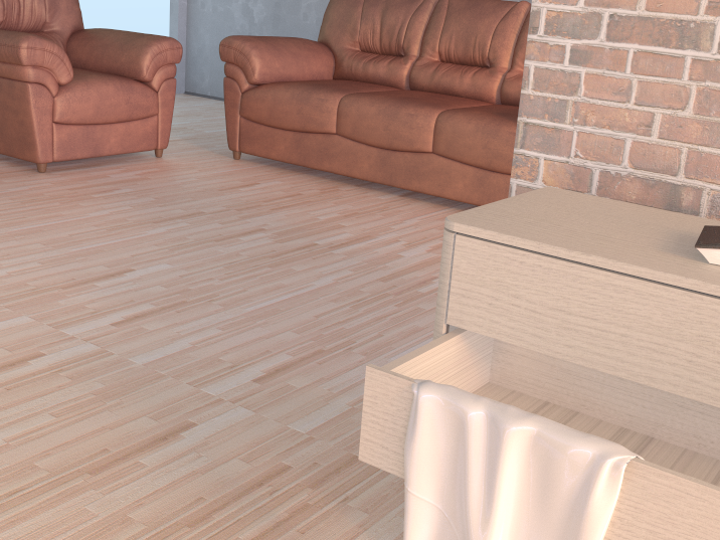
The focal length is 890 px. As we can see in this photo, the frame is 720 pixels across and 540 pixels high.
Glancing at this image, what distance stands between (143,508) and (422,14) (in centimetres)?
373

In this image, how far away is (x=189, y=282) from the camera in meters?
2.86

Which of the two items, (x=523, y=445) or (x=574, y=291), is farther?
(x=574, y=291)

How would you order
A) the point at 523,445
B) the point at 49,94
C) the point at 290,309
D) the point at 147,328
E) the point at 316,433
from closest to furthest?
the point at 523,445 → the point at 316,433 → the point at 147,328 → the point at 290,309 → the point at 49,94

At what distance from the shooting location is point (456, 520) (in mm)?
1149

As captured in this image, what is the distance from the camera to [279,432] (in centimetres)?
195

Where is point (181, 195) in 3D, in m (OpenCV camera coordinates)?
(-0.78, -0.33, 3.96)

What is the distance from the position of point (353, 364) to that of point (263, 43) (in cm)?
283

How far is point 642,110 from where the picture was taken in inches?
61.8

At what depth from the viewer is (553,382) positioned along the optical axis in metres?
1.43

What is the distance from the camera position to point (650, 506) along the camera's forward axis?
1.00m

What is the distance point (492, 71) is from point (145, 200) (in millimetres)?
1875

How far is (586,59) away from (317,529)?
0.98 meters

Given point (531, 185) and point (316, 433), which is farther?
point (316, 433)

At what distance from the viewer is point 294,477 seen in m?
1.78

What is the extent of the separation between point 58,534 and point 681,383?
3.46ft

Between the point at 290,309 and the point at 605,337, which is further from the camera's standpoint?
the point at 290,309

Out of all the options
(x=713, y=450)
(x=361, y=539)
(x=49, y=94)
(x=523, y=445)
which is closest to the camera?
(x=523, y=445)

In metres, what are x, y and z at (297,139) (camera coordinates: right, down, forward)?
(-0.32, -0.67, 4.53)

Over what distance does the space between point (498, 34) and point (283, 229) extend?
1.77m

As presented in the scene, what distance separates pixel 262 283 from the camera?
290 cm

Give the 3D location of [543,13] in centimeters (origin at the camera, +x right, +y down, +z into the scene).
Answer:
(34, -48, 164)

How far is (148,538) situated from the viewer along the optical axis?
1.56m
